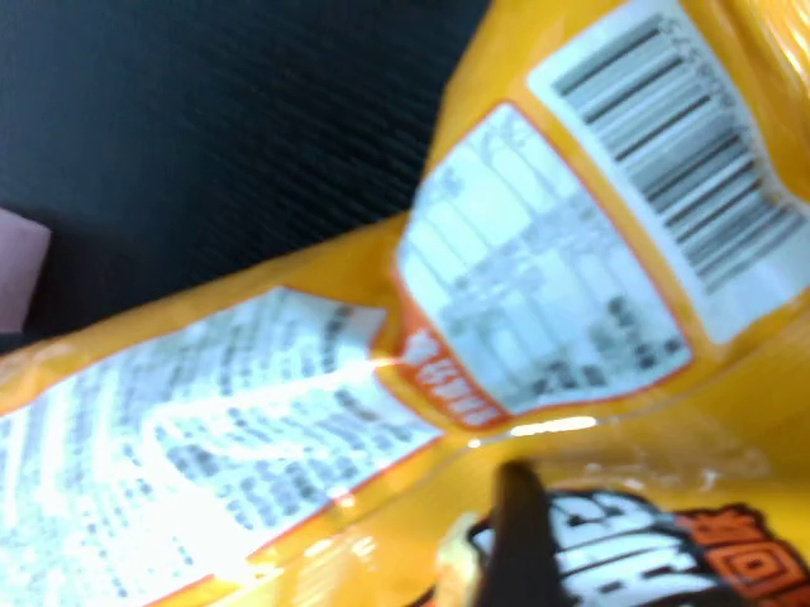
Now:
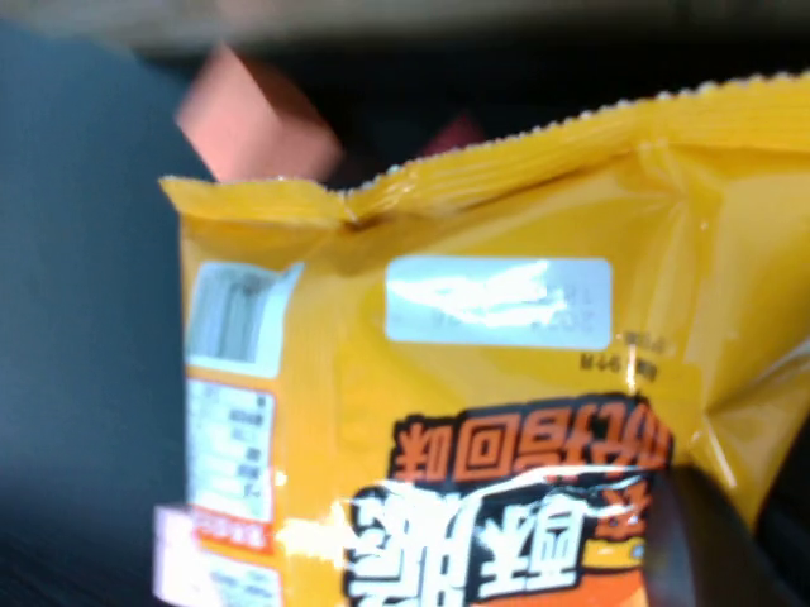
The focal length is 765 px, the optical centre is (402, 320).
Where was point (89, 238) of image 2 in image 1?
out of view
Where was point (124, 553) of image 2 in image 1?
out of view
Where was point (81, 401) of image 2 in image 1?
out of view
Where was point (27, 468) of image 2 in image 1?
out of view
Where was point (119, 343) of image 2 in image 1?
out of view
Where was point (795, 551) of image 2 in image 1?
on the gripper
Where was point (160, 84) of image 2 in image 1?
out of view
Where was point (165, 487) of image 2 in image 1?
out of view
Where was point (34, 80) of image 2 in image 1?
out of view
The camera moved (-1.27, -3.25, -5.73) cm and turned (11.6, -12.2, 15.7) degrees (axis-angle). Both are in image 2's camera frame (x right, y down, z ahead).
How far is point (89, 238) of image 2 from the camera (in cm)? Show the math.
Same point in image 1: out of view, so can't triangulate
Depth ≈ 38.6 cm
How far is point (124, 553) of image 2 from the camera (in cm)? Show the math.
Same point in image 1: out of view, so can't triangulate
Depth ≈ 36.6 cm
